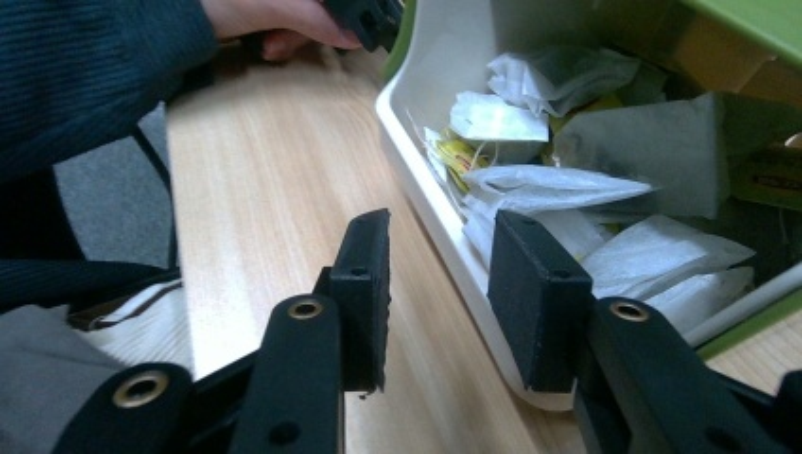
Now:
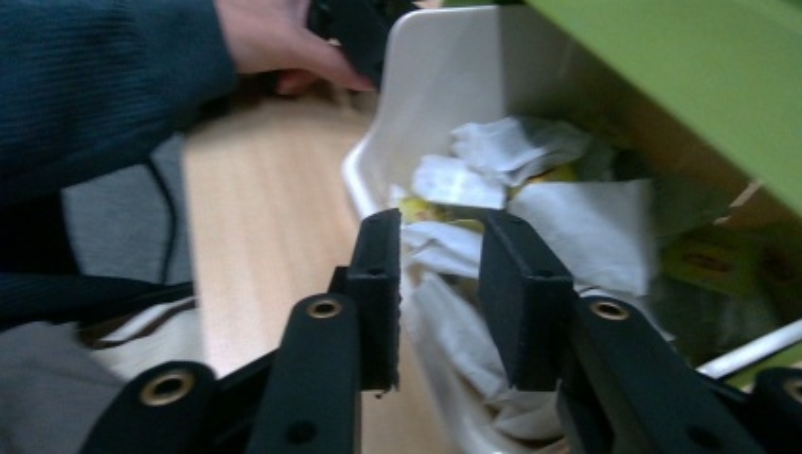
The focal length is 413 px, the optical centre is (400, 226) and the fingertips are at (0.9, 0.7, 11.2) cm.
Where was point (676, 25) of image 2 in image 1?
out of view
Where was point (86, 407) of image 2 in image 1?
[74, 387]
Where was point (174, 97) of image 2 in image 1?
[150, 64]
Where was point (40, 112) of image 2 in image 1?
[10, 85]
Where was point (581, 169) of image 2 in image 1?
[629, 97]
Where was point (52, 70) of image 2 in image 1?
[16, 40]
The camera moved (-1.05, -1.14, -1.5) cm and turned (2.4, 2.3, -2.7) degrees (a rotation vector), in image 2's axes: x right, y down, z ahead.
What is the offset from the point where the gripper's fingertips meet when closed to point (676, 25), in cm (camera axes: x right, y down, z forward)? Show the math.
Same point in image 1: out of view, so can't triangulate
Depth ≈ 13.6 cm
Right of the camera = (x − centre x) × depth ÷ focal length = (676 − 400) × 13.6 ÷ 413 = 9.1 cm
Down from the camera = (y − centre y) × depth ÷ focal length = (25 − 226) × 13.6 ÷ 413 = -6.6 cm
From the fingertips = (right, down, depth) − fingertips = (9.1, -6.6, 13.6) − (0.9, 0.7, 11.2) = (8.2, -7.3, 2.4) cm
Is that point where the fingertips would close? no
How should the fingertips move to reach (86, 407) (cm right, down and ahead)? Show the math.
Same point in image 1: (74, 387)
Lens distortion: small
With the camera's turn undone = (74, 387) rotated by (-2.4, -2.3, 2.7) degrees = (32, 396)
Parallax in x = 32 − 86 = -54 px
Pixels from centre = 32 − 400 = -368 px
Depth = (focal length × move right − pixels from centre × move ahead) ÷ parallax = (413 × (-1.05) − (-368) × (-1.5)) ÷ (-54) = (-433.65 − 552) ÷ (-54) = -985.65 ÷ (-54) = 18.3 cm
Right of the camera ≈ -14.1 cm
Down from the camera ≈ 8.1 cm
From the fingertips = (right, down, depth) − fingertips = (-14.1, 8.1, 18.3) − (0.9, 0.7, 11.2) = (-15.0, 7.4, 7.1) cm
Is that point where the fingertips would close? no
